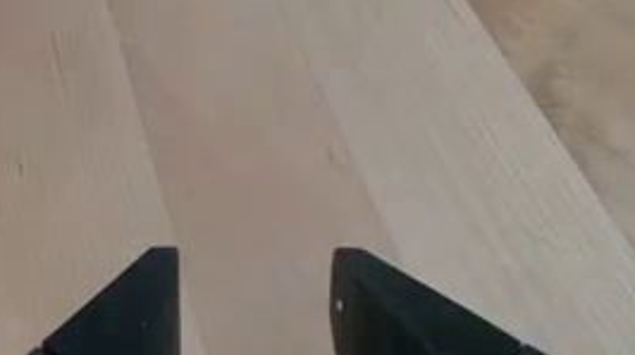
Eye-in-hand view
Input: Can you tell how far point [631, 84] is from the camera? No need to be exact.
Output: About 20 centimetres.
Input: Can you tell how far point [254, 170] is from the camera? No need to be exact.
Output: About 19 centimetres.
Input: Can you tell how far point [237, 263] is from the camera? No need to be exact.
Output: About 18 centimetres.
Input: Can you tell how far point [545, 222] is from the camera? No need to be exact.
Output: About 18 centimetres.
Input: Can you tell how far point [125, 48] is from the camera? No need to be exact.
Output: About 21 centimetres.
